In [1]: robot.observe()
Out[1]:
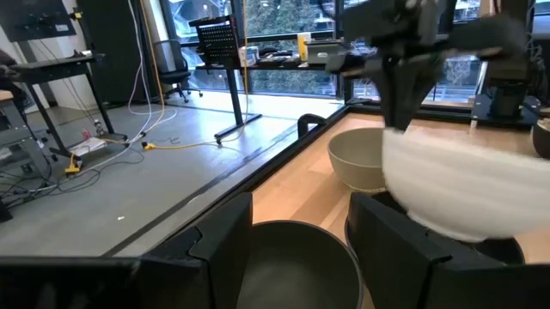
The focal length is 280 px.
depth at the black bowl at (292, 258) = 0.3 m
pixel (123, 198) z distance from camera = 2.1 m
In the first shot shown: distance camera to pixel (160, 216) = 1.8 m
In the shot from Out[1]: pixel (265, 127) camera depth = 3.1 m
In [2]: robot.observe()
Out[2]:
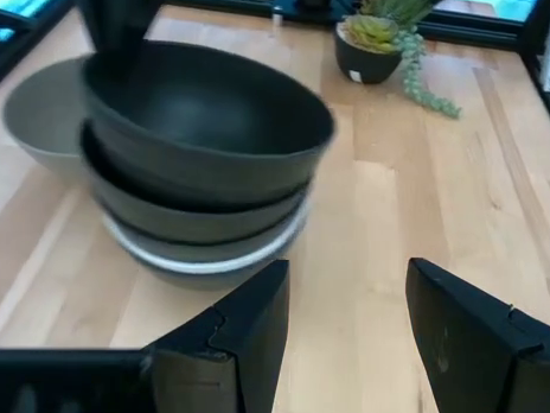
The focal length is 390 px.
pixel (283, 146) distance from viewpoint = 0.3 m
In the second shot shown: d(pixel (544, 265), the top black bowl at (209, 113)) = 0.4 m
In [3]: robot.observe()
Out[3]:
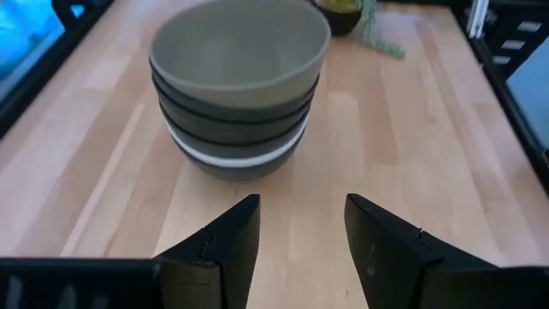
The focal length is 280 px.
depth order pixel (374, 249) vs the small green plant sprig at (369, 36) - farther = The small green plant sprig at (369, 36)
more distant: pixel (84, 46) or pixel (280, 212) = Pixel (84, 46)
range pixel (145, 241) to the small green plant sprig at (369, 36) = 0.5 m
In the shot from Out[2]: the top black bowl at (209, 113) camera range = 0.3 m
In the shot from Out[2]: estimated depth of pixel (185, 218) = 0.2 m
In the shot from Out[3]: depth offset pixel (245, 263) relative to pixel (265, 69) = -0.2 m
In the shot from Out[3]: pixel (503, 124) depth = 0.4 m
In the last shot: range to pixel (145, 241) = 0.3 m
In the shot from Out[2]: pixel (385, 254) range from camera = 0.4 m
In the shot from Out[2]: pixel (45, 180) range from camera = 0.4 m
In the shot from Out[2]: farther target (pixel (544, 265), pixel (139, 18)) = Pixel (544, 265)
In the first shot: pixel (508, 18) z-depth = 0.2 m
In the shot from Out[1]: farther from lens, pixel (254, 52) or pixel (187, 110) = Pixel (187, 110)
